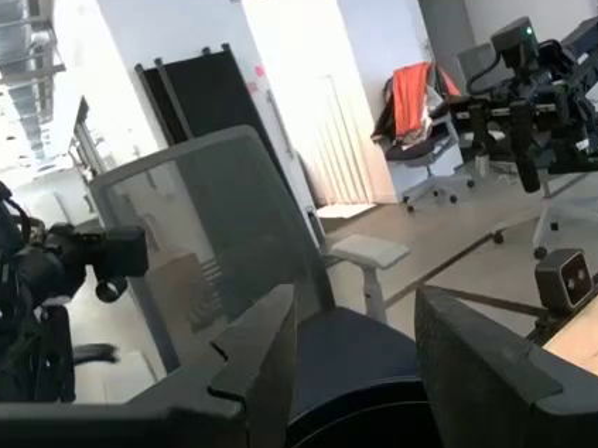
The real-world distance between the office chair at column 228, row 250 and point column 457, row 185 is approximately 3.54 m.
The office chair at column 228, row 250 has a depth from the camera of 0.90 m.
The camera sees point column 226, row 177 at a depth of 0.93 m.
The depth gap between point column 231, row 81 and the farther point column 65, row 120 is 1.41 m.
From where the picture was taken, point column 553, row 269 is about 0.41 m away.
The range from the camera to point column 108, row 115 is 3.58 m.
